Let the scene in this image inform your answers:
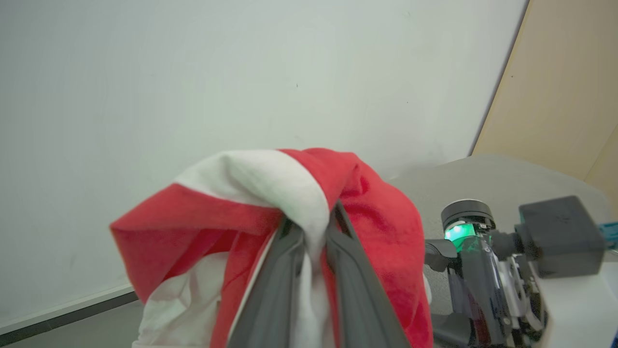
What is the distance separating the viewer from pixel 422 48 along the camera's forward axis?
898mm

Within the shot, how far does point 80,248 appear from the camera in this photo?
53.3cm

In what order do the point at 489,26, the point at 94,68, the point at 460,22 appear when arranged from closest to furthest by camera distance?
1. the point at 94,68
2. the point at 460,22
3. the point at 489,26

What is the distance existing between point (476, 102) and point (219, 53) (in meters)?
1.415

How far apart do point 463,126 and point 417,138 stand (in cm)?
42.8

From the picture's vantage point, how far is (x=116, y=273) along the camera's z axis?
603 mm

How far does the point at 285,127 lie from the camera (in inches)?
28.33

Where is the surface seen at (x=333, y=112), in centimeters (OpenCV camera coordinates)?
(8.1, -24.4, 80.1)

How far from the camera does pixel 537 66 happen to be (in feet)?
3.331

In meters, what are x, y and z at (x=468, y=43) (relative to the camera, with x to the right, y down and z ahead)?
(0.719, -0.641, 1.037)

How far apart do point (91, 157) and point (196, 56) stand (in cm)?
31.3

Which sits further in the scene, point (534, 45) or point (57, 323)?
point (534, 45)

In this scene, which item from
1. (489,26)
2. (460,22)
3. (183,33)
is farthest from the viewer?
(489,26)

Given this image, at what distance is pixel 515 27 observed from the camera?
117.5 centimetres

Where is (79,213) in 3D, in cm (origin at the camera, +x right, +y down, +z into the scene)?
(-51.7, 6.6, 50.5)

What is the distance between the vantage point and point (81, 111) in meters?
0.441

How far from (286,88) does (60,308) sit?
82.4cm

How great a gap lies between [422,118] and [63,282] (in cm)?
137.5

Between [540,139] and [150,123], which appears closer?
[150,123]

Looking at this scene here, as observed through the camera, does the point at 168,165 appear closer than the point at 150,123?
No

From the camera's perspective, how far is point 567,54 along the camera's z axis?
2.831 feet

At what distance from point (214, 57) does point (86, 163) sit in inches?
14.10

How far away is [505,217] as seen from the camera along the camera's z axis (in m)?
0.603
